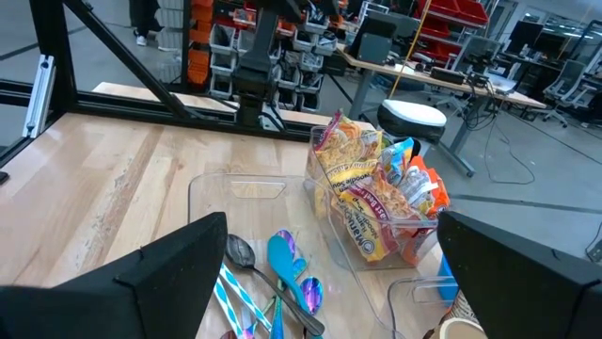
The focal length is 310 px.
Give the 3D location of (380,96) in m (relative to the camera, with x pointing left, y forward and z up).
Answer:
(-0.914, 3.559, 0.886)

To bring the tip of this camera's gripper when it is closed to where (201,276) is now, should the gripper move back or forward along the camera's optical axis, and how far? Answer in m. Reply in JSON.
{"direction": "back", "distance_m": 0.022}

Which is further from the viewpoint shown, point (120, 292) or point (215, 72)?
point (215, 72)

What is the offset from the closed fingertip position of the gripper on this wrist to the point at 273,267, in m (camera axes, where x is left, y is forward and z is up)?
(0.046, 0.269, -0.099)

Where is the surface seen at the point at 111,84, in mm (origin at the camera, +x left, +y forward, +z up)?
(471, 750, 218)

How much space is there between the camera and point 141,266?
2.62 inches

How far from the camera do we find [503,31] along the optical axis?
4773 millimetres

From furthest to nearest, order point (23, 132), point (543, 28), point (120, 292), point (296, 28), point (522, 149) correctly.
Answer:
1. point (543, 28)
2. point (522, 149)
3. point (296, 28)
4. point (23, 132)
5. point (120, 292)

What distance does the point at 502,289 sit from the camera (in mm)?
77

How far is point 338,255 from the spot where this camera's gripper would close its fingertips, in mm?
358

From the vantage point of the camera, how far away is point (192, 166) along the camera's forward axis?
0.561 meters

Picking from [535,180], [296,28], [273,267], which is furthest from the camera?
[535,180]

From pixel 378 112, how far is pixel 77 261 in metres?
2.041

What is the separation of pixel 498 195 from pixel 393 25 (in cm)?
165.7

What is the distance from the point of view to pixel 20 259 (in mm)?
337

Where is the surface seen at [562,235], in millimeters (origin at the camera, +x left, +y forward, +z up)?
(-1907, 2223, -462)

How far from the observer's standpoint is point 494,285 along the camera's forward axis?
8.0 cm

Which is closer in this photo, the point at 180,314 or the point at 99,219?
the point at 180,314

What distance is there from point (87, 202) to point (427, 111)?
2118 mm

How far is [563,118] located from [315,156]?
21.622 feet

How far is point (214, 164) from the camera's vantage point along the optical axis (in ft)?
1.899

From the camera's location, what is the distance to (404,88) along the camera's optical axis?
132.21 inches

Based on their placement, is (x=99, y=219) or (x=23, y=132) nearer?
(x=99, y=219)

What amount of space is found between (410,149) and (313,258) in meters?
0.255

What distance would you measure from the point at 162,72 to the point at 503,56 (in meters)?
4.821

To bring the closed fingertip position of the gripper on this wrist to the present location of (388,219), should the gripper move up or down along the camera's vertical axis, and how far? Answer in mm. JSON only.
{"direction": "down", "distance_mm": 45}

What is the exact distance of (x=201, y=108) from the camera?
2.375 ft
